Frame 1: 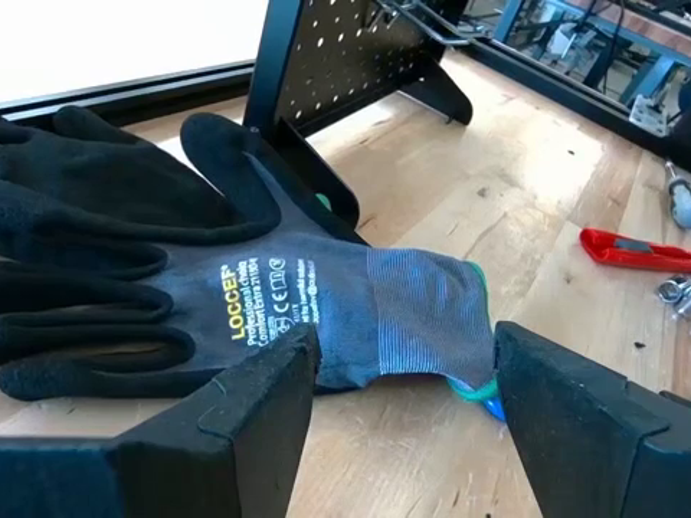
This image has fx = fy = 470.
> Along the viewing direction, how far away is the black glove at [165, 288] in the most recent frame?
About 7.7 in
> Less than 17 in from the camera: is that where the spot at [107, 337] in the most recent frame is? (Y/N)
Y
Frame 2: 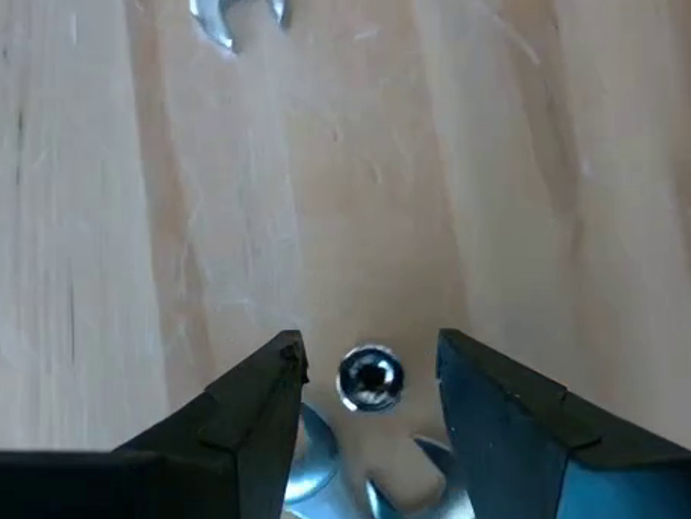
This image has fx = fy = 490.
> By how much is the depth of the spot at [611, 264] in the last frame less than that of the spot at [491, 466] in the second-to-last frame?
2.7 in
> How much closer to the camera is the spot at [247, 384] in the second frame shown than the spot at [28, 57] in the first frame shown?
9.9 in
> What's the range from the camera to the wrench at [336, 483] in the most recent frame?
About 5.1 in
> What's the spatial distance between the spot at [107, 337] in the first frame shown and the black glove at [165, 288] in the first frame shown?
About 1.1 in
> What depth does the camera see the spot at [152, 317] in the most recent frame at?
About 5.4 in
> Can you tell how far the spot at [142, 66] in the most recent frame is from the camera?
About 5.7 in
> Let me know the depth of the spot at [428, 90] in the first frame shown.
About 19.2 in
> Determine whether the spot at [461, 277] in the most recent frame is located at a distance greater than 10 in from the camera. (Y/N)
N
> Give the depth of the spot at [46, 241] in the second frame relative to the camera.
About 5.6 in
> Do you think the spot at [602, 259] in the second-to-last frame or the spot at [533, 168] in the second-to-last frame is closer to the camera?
The spot at [602, 259] in the second-to-last frame
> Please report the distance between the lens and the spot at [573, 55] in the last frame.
About 5.4 in
